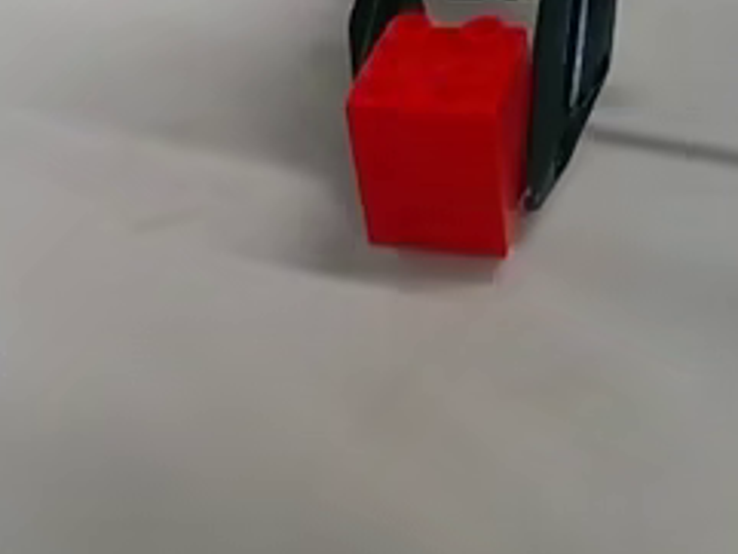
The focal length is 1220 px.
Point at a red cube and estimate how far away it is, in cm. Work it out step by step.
Position in the image: (442, 133)
Edges: (426, 250), (445, 24)
Size in pixels = √((445 − 426)² + (250 − 24)²) = 227 px
Real size ≈ 4.9 cm
Depth = focal length × real size ÷ size in pixels = 1220 × 4.9 ÷ 227 = 26.3 cm
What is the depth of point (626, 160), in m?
0.285
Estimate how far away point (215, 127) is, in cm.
31.9
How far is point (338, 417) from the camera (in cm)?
23.4
